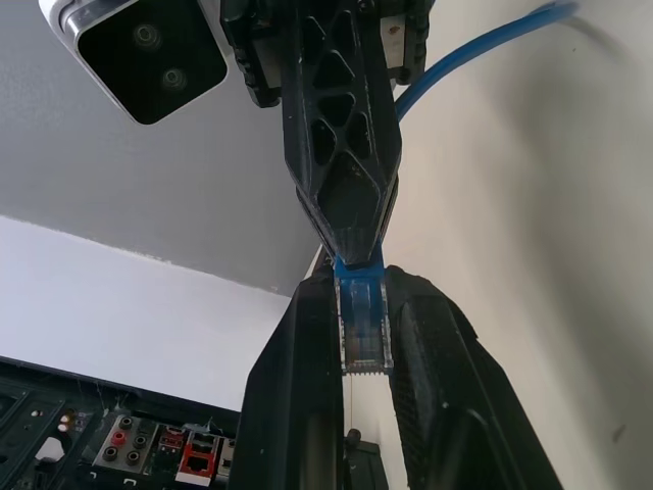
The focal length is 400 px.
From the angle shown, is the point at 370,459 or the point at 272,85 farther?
the point at 370,459

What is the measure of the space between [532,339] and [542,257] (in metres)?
0.037

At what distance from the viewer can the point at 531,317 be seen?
0.177 m

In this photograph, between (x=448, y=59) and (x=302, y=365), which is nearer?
(x=302, y=365)

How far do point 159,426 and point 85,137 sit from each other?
0.660 meters

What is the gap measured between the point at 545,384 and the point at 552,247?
0.193ft

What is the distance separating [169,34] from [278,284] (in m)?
0.767

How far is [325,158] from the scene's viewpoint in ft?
0.294

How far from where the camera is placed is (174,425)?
0.858 ft

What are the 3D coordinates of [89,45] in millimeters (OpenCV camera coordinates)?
(-71, -61, 119)

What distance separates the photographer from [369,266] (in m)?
0.094

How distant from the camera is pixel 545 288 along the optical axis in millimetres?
174

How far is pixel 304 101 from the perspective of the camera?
9.2 centimetres

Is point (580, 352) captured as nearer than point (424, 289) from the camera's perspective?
No

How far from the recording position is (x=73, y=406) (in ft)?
0.833

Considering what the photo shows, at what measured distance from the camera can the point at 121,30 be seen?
0.405 feet

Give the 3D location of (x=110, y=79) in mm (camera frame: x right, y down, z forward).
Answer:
(-70, -55, 129)

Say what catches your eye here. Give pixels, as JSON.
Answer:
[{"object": "blue ethernet cable", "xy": [363, 323]}]
